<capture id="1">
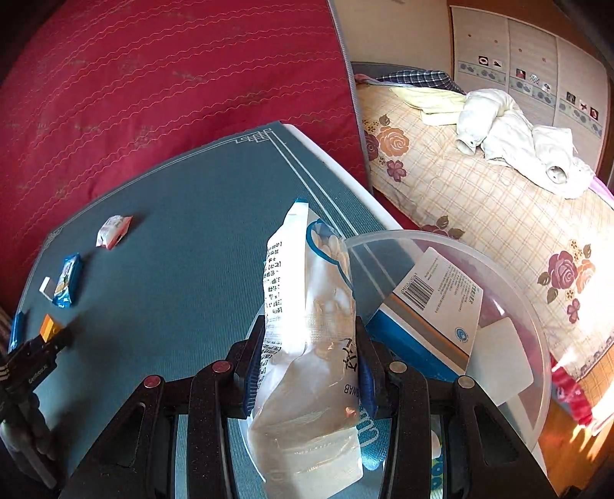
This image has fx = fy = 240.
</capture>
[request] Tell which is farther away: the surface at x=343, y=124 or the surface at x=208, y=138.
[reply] the surface at x=343, y=124
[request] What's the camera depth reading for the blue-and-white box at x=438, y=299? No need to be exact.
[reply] 13 centimetres
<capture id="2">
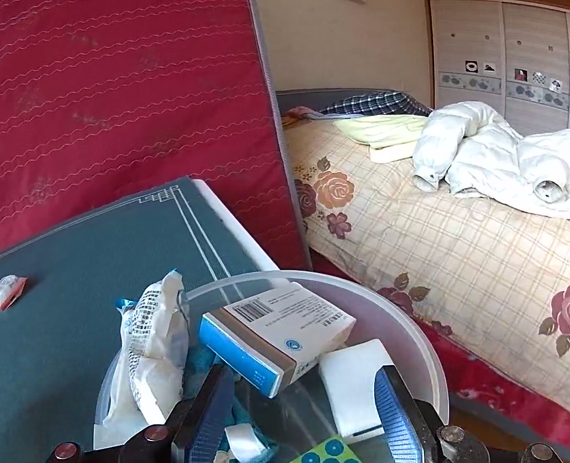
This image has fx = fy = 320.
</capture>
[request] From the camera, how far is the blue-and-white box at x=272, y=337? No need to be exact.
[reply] 19 centimetres
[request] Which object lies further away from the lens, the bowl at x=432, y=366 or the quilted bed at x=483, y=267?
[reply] the quilted bed
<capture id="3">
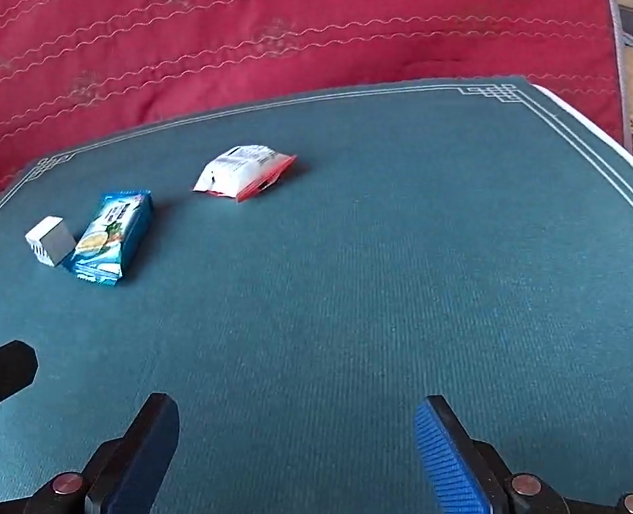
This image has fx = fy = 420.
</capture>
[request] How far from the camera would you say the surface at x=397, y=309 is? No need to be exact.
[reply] 22 centimetres
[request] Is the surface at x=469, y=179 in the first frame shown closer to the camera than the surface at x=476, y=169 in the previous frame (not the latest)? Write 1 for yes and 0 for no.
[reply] 1
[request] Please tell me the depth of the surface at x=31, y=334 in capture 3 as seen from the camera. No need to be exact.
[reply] 24 centimetres
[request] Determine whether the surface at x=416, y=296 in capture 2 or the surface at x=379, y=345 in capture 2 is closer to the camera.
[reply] the surface at x=379, y=345 in capture 2
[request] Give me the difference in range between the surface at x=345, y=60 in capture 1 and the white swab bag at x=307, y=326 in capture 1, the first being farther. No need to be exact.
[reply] 46 centimetres
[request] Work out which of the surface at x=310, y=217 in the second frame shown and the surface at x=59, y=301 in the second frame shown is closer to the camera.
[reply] the surface at x=59, y=301 in the second frame shown
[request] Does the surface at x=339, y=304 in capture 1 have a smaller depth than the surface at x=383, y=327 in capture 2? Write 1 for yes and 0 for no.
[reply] 1
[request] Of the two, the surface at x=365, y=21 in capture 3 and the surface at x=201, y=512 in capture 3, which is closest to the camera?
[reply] the surface at x=201, y=512 in capture 3
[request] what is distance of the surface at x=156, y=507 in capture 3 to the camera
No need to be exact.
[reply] 14 centimetres
